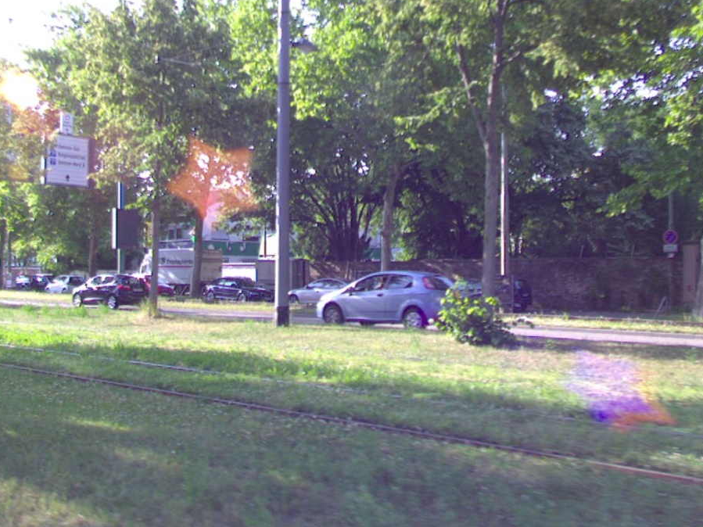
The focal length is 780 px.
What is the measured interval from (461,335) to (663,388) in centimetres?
740

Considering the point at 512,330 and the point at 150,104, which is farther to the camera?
the point at 150,104

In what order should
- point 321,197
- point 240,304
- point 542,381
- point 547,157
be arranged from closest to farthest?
point 542,381
point 240,304
point 547,157
point 321,197

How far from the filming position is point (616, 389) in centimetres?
936

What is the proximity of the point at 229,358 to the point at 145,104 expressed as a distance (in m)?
9.29

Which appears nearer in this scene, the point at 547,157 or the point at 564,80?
the point at 564,80

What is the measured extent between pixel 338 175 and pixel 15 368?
41.3 metres

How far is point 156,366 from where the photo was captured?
36.6ft

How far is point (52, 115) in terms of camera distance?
1778 inches

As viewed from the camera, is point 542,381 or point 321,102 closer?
point 542,381

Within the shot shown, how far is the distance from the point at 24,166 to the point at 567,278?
2571cm

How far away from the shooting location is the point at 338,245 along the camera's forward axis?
5252 centimetres

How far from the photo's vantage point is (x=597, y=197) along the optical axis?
43105 mm

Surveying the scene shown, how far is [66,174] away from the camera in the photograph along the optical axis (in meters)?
34.7

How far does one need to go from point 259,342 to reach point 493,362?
192 inches

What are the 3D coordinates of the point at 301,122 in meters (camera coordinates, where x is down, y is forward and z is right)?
(-5.82, 32.95, -2.14)

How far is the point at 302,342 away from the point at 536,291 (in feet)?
87.7

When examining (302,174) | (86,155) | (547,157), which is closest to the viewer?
(86,155)

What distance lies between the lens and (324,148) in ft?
110

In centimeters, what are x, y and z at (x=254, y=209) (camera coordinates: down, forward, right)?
(-356, 5234, -660)

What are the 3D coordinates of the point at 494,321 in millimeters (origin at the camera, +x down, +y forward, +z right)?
(1034, 14516, 2606)

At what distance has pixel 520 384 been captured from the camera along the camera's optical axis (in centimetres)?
963

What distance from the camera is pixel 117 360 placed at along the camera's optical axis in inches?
465
